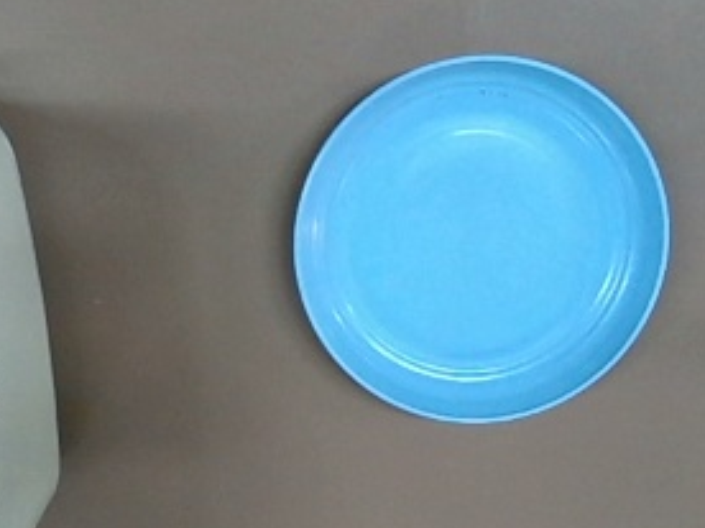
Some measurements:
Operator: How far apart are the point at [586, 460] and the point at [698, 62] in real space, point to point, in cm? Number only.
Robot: 23.2
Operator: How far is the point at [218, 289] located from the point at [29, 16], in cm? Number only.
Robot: 17.8
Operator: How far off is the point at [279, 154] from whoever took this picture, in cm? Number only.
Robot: 53.8
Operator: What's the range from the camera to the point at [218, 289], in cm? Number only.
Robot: 55.1
